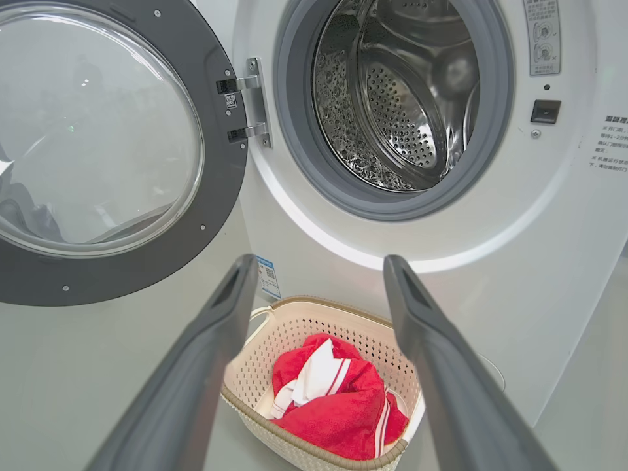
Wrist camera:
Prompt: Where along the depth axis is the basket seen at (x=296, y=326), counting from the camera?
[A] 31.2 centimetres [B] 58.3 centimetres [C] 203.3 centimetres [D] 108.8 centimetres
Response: B

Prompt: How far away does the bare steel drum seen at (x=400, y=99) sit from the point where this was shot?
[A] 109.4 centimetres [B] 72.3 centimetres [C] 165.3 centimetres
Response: B

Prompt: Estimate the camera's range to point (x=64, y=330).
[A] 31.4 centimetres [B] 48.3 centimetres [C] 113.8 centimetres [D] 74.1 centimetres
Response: D

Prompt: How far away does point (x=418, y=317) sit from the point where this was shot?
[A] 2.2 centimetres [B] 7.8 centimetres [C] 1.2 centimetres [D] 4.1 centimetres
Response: B

